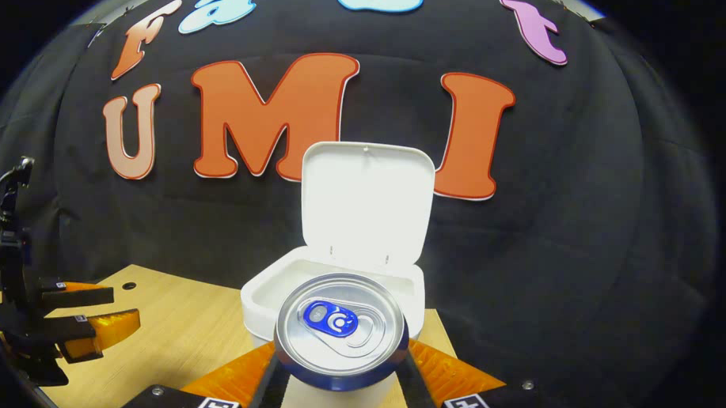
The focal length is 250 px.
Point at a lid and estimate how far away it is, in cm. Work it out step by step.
Position in the image: (365, 179)
Opposite edges: (302, 199), (430, 207)
Size in the image = √((430 - 302)² + (207 - 199)²) = 128 px
Physical size ≈ 19.1 cm
Depth = focal length · physical size / size in the image = 250 · 19.1 / 128 = 37.3 cm
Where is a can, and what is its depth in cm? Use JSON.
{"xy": [340, 323], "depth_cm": 10.3}
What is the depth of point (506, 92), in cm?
36.0
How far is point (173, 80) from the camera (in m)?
0.398
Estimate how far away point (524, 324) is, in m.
0.494
